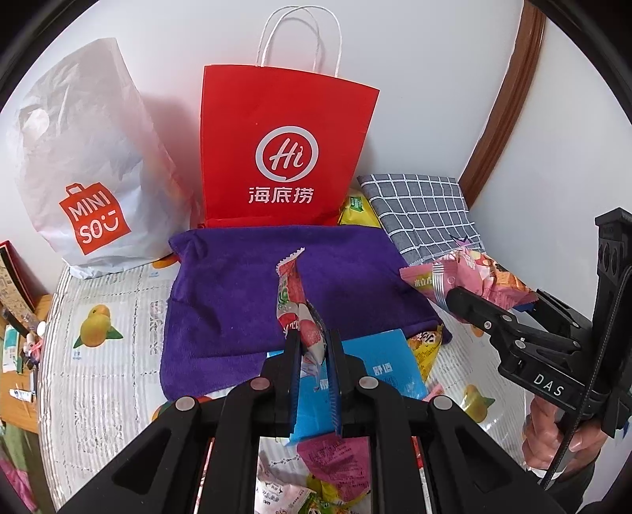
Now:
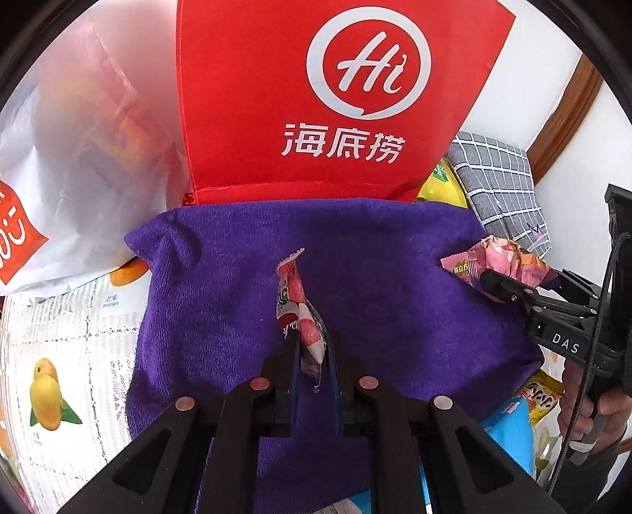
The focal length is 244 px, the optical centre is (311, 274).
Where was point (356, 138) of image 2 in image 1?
[285, 192]
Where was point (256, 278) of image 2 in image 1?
[235, 265]
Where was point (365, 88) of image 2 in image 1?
[284, 167]
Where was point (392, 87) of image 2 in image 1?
[298, 164]
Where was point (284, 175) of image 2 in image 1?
[250, 213]
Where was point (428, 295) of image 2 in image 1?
[338, 278]
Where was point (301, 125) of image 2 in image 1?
[256, 187]
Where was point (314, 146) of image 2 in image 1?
[264, 198]
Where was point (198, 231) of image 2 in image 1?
[207, 240]
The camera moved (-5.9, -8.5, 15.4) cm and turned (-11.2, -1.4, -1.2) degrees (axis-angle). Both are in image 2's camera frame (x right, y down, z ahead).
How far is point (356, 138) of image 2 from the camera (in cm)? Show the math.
In image 1: (285, 192)
Lens distortion: too large to triangulate
Depth ≈ 15.4 cm
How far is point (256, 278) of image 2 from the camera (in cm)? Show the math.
In image 1: (235, 265)
Lens distortion: small
With the camera's turn undone = (235, 265) rotated by (11.2, 1.4, 1.2) degrees = (240, 215)
Shift in y = 215 - 278 = -63 px
Pixels from centre = 215 - 274 = -59 px
Depth = (focal length × move down - pixels from centre × move ahead) / shift = (244 × (-8.5) - (-59) × 15.4) / (-63) = (-2074 - (-908.6)) / (-63) = -1165.4 / (-63) = 18.5 cm
